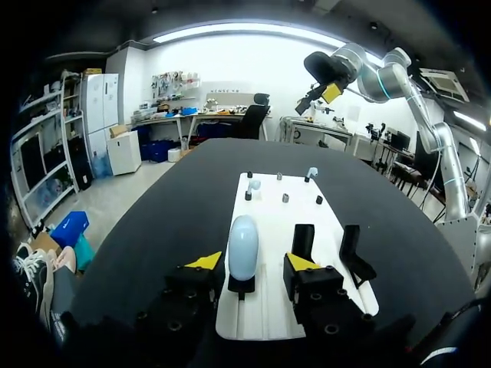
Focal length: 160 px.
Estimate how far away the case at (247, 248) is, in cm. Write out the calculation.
Real size: about 2.1 cm
Edges: (229, 248), (258, 248)
Size in the image = 258 - 229 = 29 px
Depth = focal length * real size / size in the image = 160 * 2.1 / 29 = 11.6 cm
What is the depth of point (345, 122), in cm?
238.5
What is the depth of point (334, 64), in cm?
24.3
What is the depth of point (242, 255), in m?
0.110
